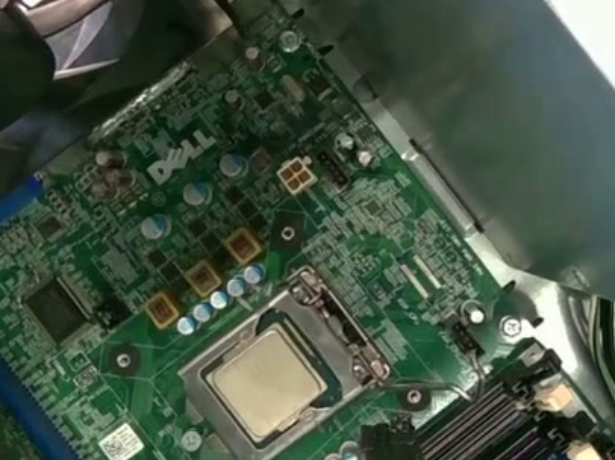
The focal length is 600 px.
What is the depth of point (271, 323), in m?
0.21
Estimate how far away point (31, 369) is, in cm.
21.7
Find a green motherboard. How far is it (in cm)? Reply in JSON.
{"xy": [229, 283], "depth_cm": 21.1}
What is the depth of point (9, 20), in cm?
11.6
